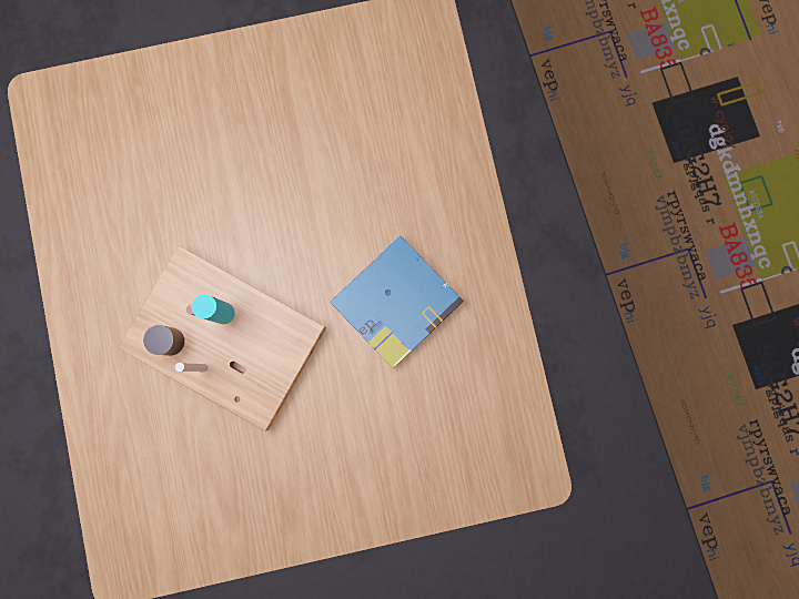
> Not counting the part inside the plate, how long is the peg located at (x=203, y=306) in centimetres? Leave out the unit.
6
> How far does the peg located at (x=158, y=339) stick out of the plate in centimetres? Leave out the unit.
3
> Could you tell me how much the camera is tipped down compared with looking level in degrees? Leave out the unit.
84
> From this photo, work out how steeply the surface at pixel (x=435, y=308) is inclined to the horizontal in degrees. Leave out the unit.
0
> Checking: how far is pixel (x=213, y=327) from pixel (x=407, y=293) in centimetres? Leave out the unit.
15
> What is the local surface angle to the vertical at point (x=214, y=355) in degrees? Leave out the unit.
90
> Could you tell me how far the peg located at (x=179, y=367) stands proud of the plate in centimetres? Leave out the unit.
6
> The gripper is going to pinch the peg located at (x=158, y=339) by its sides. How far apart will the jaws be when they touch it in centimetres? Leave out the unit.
2
